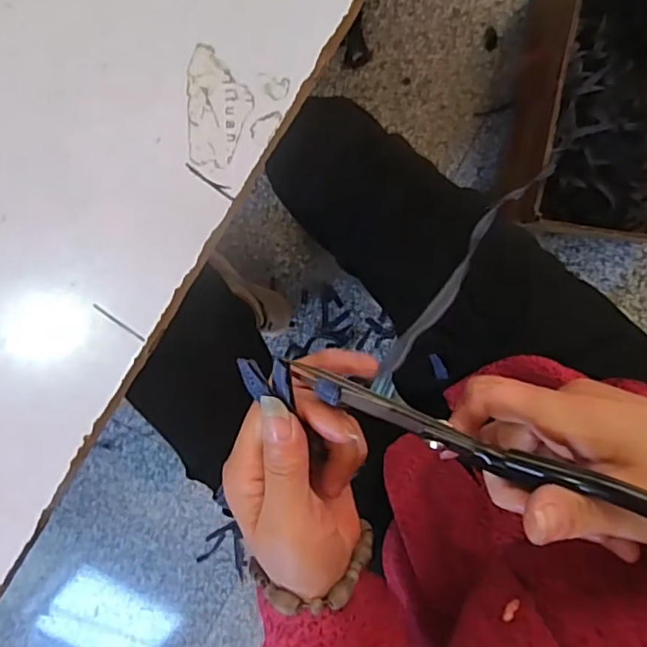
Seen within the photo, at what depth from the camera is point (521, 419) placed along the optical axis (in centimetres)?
25.4

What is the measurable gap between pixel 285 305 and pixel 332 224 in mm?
457

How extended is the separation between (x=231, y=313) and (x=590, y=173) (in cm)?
61.1

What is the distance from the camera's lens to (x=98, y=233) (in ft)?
0.980

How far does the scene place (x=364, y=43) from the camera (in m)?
0.997

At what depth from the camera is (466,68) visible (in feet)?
3.277

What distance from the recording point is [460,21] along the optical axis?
3.234 feet

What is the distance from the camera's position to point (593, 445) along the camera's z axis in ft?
0.779

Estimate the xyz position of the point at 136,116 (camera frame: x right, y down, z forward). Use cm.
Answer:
(-9.5, -10.7, 28.7)

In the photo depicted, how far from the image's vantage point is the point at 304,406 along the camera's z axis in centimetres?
26.1

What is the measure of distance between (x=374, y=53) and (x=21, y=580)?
126.8 cm

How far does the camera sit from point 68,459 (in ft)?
1.048

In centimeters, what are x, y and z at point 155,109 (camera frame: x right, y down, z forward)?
(-8.5, -11.0, 28.6)

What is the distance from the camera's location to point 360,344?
3.558 feet

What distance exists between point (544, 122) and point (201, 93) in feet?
2.017

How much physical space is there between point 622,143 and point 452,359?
0.676m

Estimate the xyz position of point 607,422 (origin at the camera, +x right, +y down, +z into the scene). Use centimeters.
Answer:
(12.1, 4.1, 23.8)
